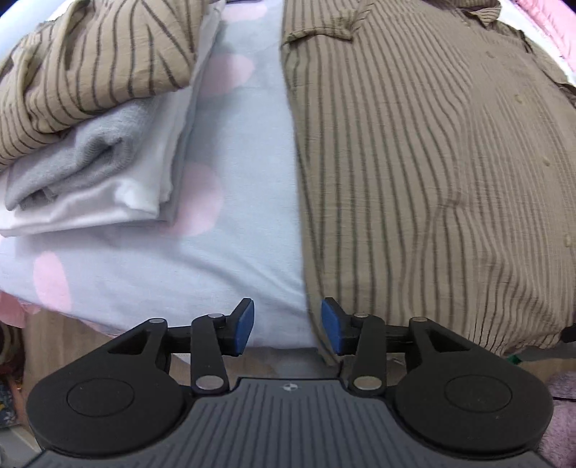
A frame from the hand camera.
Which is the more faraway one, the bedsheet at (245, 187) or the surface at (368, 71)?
surface at (368, 71)
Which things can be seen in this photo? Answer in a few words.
Folded cloths, a spread-out garment, a bed, gripper fingers
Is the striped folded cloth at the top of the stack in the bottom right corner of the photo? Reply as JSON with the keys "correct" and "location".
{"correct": false, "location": "top left corner"}
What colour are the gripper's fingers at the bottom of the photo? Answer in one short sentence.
The gripper's fingers are black.
